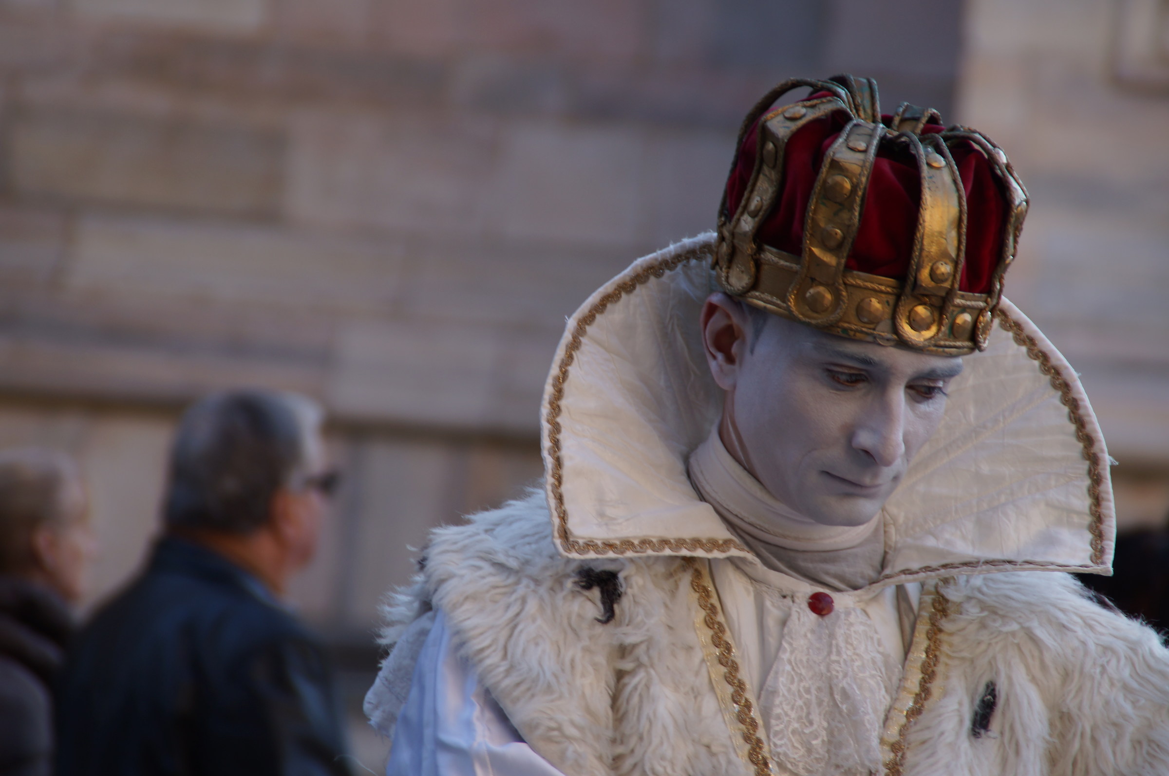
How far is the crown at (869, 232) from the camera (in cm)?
658.0
